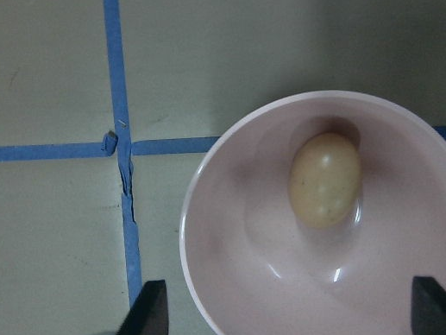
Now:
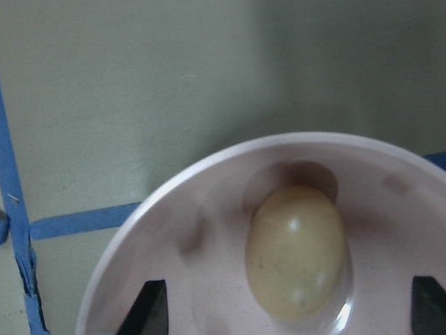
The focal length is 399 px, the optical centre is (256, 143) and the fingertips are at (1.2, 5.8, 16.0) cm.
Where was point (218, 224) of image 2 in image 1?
[270, 158]
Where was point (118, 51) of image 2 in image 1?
[208, 24]
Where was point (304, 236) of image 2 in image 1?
[334, 166]
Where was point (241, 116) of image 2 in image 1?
[293, 82]
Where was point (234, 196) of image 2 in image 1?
[283, 138]
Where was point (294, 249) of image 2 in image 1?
[326, 174]
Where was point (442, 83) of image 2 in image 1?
out of view
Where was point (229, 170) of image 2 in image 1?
[283, 117]
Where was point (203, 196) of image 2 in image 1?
[262, 134]
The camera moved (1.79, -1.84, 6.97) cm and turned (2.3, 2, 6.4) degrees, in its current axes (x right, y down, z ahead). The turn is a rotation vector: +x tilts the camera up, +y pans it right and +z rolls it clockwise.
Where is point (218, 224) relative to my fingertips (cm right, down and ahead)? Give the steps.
Same point in image 1: (270, 158)
Lens distortion: small
Corrected for the turn = (270, 158) rotated by (-2.3, -2, -6.4) degrees = (259, 173)
Disparity in y = 173 - 224 = -51 px
Pixels from centre = 173 - 143 = 30 px
Depth = (focal length * move down - pixels from centre * move ahead) / disparity = (399 * (-1.84) - 30 * 6.97) / (-51) = (-734.16 - 209.1) / (-51) = -943.26 / (-51) = 18.5 cm
Right of the camera = (x - centre x) * depth / focal length = (218 - 256) * 18.5 / 399 = -1.8 cm
Down from the camera = (y - centre y) * depth / focal length = (224 - 143) * 18.5 / 399 = 3.8 cm
Offset = (right, down, depth) - fingertips = (-1.8, 3.8, 18.5) - (1.2, 5.8, 16.0) = (-3.0, -2.0, 2.5) cm
Between the fingers? no
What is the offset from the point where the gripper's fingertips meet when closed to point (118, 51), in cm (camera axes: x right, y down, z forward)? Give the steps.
Same point in image 1: (208, 24)
Lens distortion: small
Corrected for the turn = (208, 24) rotated by (-2.3, -2, -6.4) degrees = (182, 47)
Disparity in x = 182 - 118 = 64 px
Pixels from centre = 182 - 256 = -74 px
Depth = (focal length * move right - pixels from centre * move ahead) / disparity = (399 * 1.79 - (-74) * 6.97) / 64 = (714.21 - (-515.78)) / 64 = 1229.99 / 64 = 19.2 cm
Right of the camera = (x - centre x) * depth / focal length = (118 - 256) * 19.2 / 399 = -6.6 cm
Down from the camera = (y - centre y) * depth / focal length = (51 - 143) * 19.2 / 399 = -4.4 cm
Offset = (right, down, depth) - fingertips = (-6.6, -4.4, 19.2) - (1.2, 5.8, 16.0) = (-7.8, -10.2, 3.2) cm
Between the fingers? no
